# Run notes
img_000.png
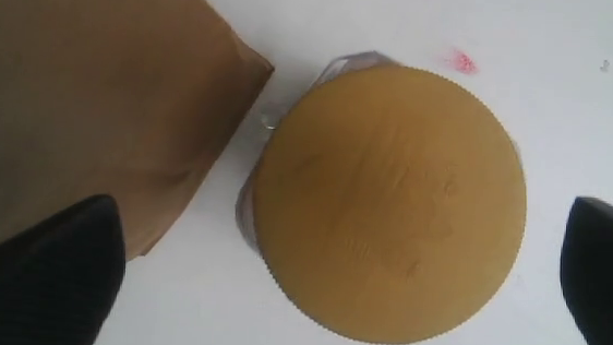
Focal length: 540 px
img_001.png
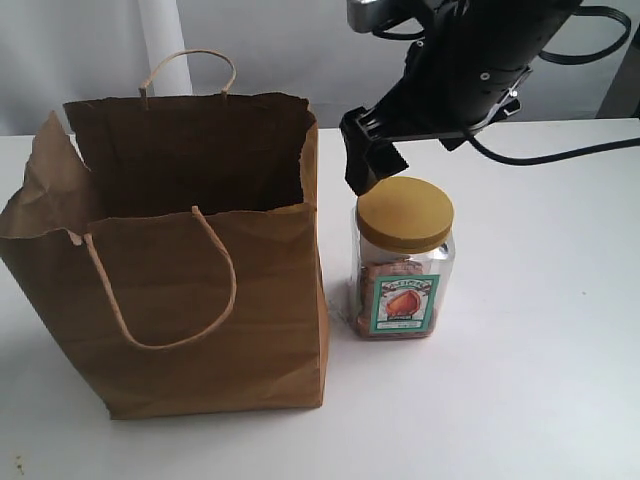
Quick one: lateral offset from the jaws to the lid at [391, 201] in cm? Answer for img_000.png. 1.8 to the right
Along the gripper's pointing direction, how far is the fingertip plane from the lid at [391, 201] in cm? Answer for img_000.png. 6.0
